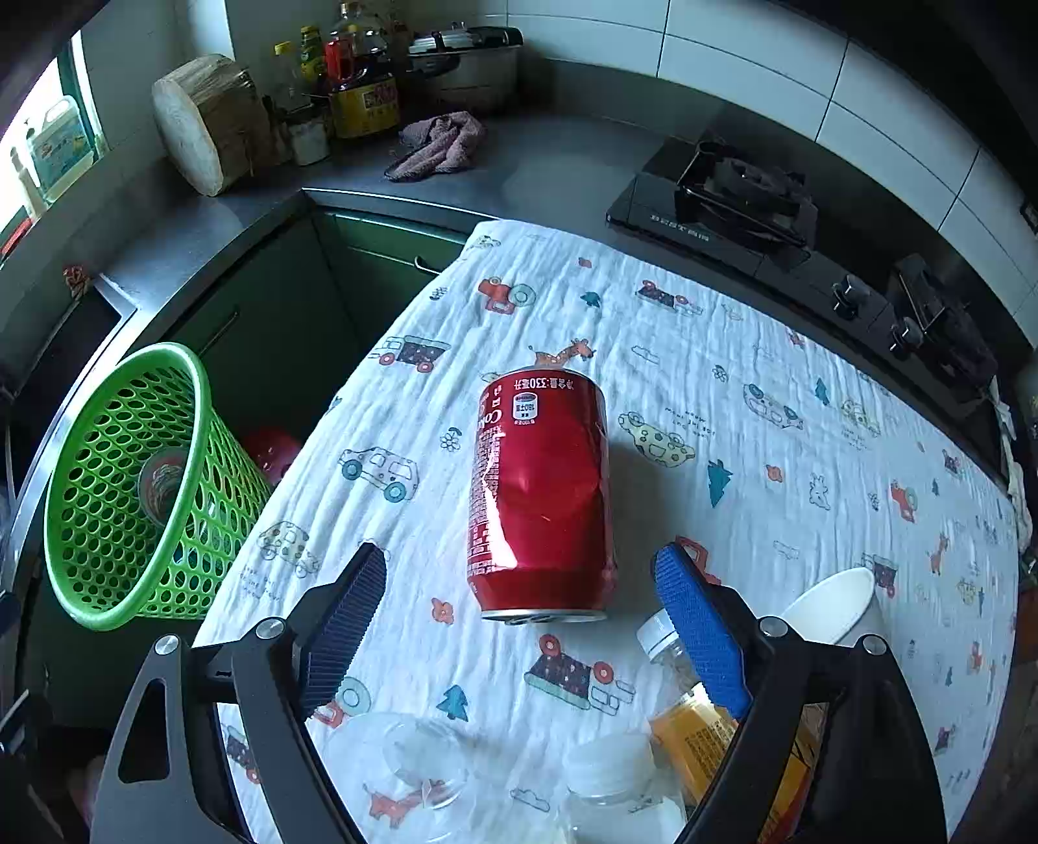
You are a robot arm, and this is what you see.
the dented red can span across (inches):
2.3
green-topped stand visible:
0
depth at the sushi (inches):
Not found
